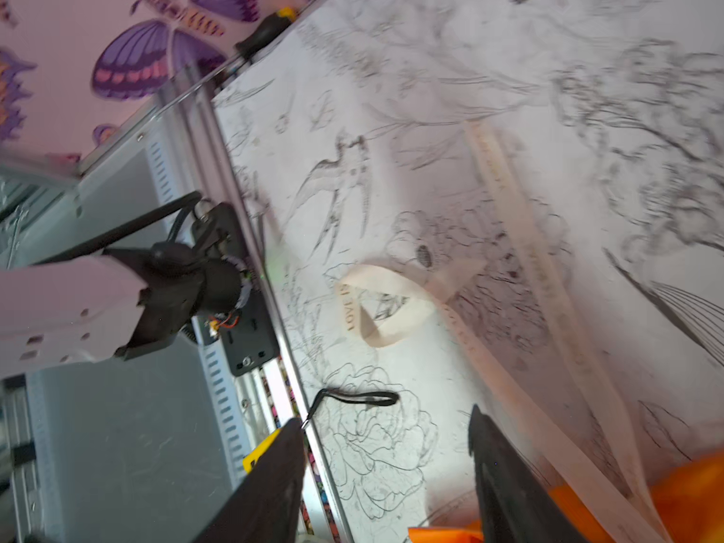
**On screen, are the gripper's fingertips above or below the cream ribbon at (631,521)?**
above

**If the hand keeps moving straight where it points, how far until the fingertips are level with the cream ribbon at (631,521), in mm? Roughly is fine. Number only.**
60

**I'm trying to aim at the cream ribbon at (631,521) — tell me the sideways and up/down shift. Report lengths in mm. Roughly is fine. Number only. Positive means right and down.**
(175, 173)

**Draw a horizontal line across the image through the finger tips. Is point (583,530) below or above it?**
below

